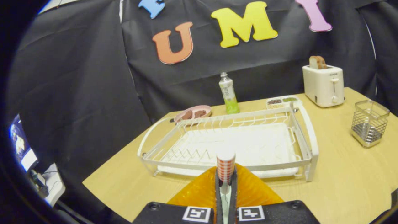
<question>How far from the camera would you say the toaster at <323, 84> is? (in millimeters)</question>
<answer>The toaster at <323, 84> sits about 381 mm away.</answer>
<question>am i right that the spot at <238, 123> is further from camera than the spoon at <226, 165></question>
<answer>yes</answer>
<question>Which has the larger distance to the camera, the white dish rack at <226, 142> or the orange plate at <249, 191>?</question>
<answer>I think the white dish rack.</answer>
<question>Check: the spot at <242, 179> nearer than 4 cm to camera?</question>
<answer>no</answer>
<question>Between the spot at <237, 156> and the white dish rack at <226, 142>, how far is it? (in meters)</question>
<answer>Straight line: 0.087 m.</answer>
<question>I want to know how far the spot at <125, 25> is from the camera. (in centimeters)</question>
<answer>83.5 cm or so.</answer>
